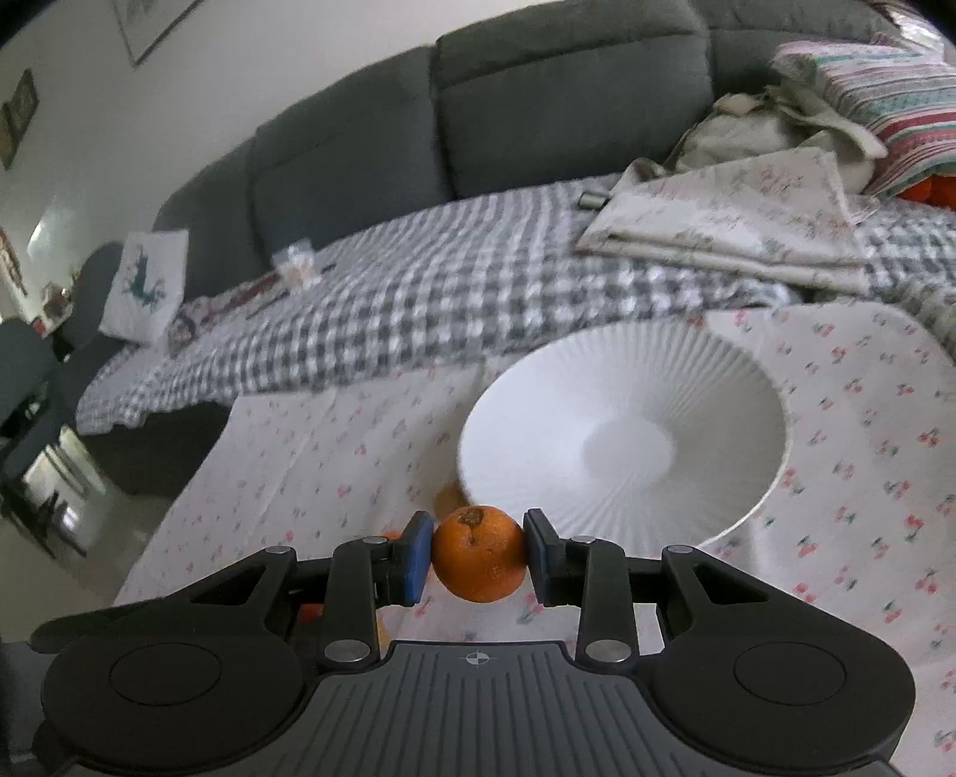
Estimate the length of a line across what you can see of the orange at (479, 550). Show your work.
True size ≈ 3.0 cm
Opposite edges: (479, 505), (479, 603)
Size in pixels = 603 − 505 = 98 px
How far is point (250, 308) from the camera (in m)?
0.850
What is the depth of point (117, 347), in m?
1.138
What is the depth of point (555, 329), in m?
0.407
